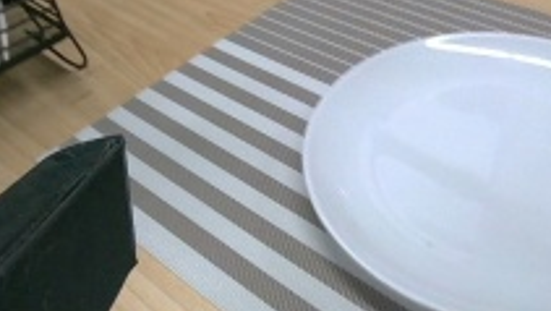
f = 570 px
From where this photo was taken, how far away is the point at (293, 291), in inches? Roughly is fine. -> 10
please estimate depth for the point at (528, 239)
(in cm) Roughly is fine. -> 25
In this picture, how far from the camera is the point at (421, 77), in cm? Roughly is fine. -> 33
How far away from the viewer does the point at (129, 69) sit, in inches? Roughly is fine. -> 15
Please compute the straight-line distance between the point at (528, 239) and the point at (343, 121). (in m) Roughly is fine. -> 0.11
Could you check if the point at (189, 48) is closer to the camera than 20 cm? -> no
